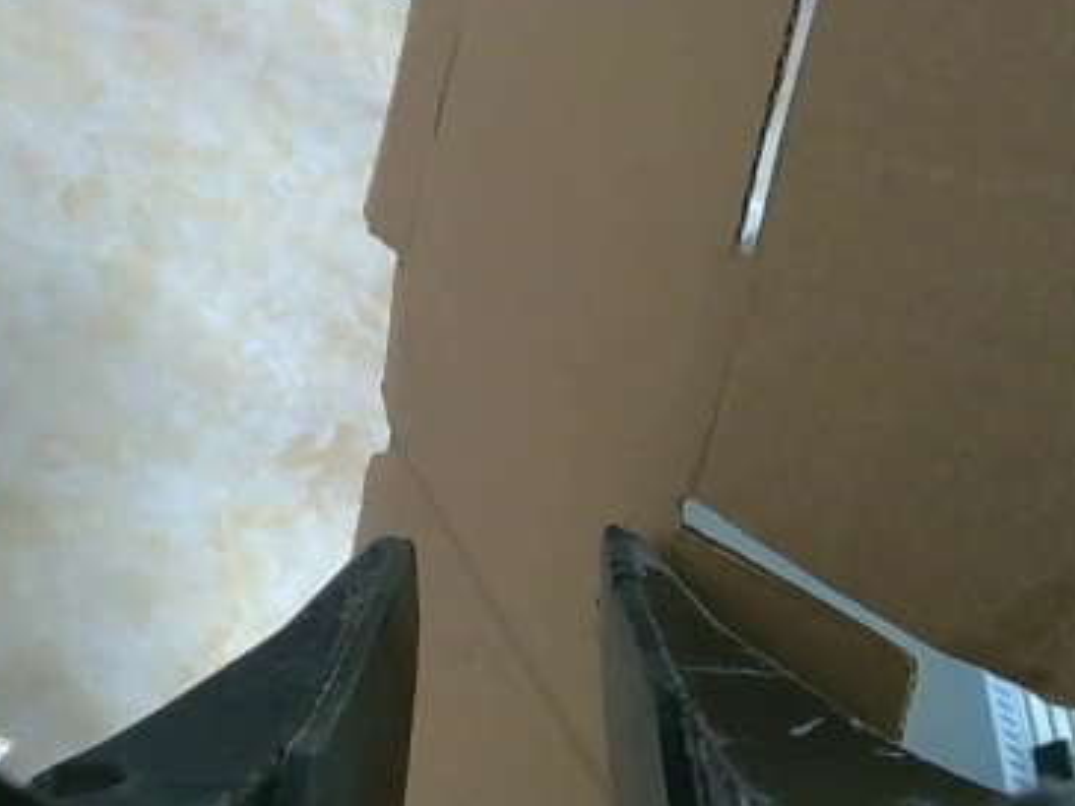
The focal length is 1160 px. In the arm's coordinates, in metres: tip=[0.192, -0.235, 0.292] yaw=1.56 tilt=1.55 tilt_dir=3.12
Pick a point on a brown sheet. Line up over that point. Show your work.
Brown sheet: at (955, 146)
Where the gripper would land: (503, 560)
Error right in the image ~ -0.004 m
Error up in the image ~ 0.005 m
Image right, in the arm's axes = (cos(yaw), sin(yaw)) = (cos(1.56), sin(1.56)) = (0.011, 1.000)
Image up, in the arm's axes = (-sin(yaw), cos(yaw)) = (-1.000, 0.011)
Move = error right * image right + error up * image up = -0.004 * (0.011, 1.000) + 0.005 * (-1.000, 0.011) = (-0.005, -0.004) m
Goal = tip + move = (0.192, -0.235) + (-0.005, -0.004) = (0.187, -0.239) m
Length of the move = sqrt((-0.005)**2 + (-0.004)**2) = 0.006 m
Already lined up (within 0.02 m)? 0.006 < 0.02, so yes
